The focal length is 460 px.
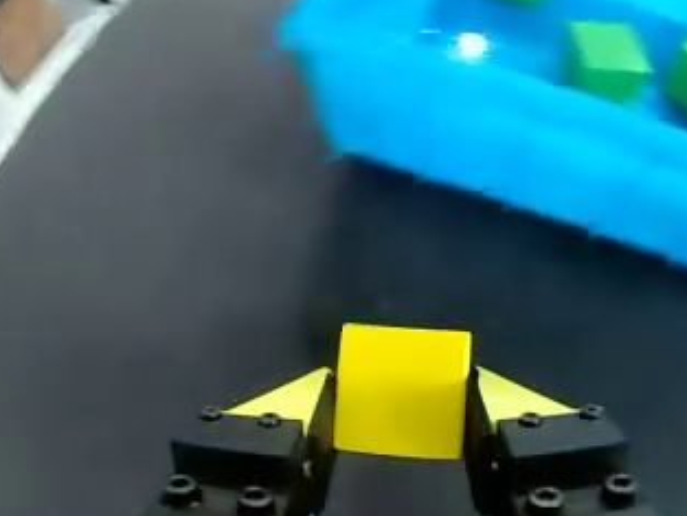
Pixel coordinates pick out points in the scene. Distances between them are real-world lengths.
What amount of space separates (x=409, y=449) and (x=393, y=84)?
0.326ft

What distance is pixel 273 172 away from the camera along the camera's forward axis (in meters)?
0.196

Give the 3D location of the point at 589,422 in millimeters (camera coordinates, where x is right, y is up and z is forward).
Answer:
(44, -32, 74)

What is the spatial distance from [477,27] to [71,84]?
0.249 metres

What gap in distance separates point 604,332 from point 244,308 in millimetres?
136

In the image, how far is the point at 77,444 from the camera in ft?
0.543

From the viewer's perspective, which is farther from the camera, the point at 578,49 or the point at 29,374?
the point at 29,374

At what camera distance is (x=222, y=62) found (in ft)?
0.745

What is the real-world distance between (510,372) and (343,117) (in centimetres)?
10.9

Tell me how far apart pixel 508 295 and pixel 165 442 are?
0.143 m

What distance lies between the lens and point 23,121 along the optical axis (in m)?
1.083

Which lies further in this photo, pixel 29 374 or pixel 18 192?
pixel 18 192

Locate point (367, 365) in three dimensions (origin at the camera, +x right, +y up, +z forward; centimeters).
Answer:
(0.5, -2.6, 11.0)

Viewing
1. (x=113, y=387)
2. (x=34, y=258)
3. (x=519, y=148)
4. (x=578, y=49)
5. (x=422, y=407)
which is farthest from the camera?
(x=34, y=258)

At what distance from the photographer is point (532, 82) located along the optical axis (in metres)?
0.103

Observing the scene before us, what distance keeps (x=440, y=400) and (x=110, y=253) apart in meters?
0.162

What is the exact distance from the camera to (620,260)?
15.7 centimetres

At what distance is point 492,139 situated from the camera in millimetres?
133

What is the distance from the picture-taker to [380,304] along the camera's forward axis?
16.8 centimetres

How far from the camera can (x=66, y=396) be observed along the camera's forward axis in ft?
0.572

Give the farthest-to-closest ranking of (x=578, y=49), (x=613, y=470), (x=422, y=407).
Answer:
(x=578, y=49) → (x=422, y=407) → (x=613, y=470)

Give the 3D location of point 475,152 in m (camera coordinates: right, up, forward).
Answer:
(0.043, 0.034, 0.145)
